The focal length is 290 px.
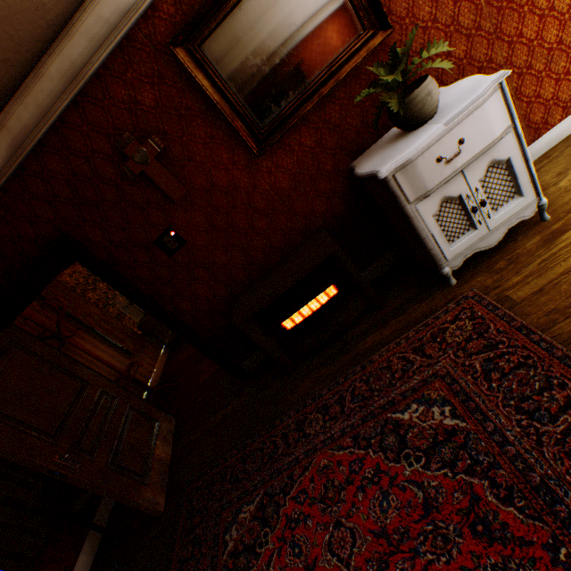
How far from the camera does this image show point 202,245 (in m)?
2.82

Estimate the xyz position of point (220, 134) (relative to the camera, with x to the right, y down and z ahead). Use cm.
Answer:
(-55, -127, 241)

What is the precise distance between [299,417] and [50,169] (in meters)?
2.99

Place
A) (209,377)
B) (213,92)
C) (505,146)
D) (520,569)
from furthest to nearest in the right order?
(209,377) → (213,92) → (505,146) → (520,569)

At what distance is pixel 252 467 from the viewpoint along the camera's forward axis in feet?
8.15

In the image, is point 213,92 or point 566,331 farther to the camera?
point 213,92

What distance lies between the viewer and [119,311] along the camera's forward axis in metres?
5.86

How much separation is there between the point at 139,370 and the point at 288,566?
4392mm

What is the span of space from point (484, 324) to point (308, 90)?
2.23 m

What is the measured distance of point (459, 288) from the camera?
2.38 m

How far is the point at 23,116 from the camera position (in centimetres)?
214

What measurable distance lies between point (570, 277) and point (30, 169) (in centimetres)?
411

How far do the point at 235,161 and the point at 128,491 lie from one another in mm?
3298

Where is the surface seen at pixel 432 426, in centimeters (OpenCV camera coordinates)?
(91, 88, 177)

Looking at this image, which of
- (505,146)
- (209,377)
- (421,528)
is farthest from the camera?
(209,377)

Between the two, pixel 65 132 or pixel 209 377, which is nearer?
pixel 65 132

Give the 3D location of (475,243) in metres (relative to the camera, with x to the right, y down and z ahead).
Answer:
(1.53, -0.34, 2.29)

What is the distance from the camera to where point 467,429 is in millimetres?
1656

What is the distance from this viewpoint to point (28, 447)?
2393 millimetres

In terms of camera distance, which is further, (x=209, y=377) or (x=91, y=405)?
(x=209, y=377)

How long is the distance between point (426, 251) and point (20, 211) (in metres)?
3.48

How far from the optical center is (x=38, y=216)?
2529mm

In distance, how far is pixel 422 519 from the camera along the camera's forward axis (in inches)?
59.3
